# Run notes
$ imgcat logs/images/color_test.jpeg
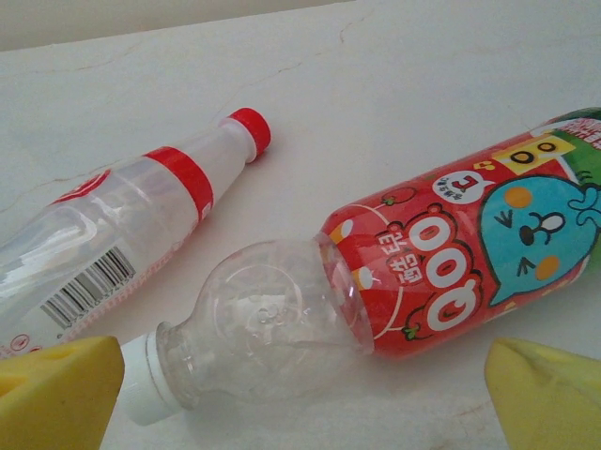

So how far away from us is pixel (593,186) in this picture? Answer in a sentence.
The depth of pixel (593,186) is 12.3 cm.
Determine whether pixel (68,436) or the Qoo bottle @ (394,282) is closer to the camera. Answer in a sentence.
Of the Qoo bottle @ (394,282) and pixel (68,436), the one nearer the lens is pixel (68,436).
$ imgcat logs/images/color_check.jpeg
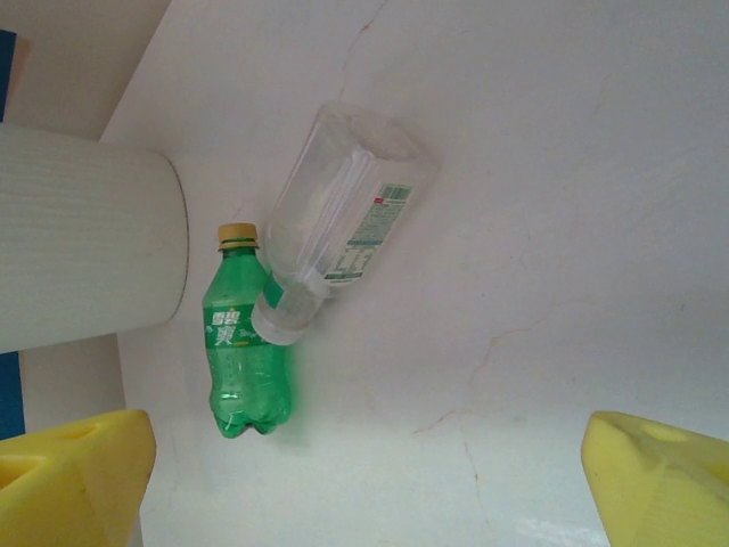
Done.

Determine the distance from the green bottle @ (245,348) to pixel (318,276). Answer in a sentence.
The green bottle @ (245,348) and pixel (318,276) sit about 10.5 cm from each other.
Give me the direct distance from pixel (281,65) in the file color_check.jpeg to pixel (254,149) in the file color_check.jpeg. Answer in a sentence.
The distance from pixel (281,65) in the file color_check.jpeg to pixel (254,149) in the file color_check.jpeg is 7.4 cm.
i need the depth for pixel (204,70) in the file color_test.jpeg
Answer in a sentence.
Pixel (204,70) in the file color_test.jpeg sits 32.5 cm from the camera.
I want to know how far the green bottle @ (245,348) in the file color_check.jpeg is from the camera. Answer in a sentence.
The green bottle @ (245,348) in the file color_check.jpeg lies at roughly 32.7 cm from the camera.
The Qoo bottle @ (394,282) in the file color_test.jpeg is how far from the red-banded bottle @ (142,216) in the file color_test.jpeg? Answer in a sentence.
The distance of the red-banded bottle @ (142,216) in the file color_test.jpeg from the Qoo bottle @ (394,282) in the file color_test.jpeg is about 11.3 cm.
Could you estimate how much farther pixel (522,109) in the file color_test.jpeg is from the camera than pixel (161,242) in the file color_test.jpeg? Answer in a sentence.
The offset in depth of pixel (522,109) in the file color_test.jpeg relative to pixel (161,242) in the file color_test.jpeg is 6.4 cm.
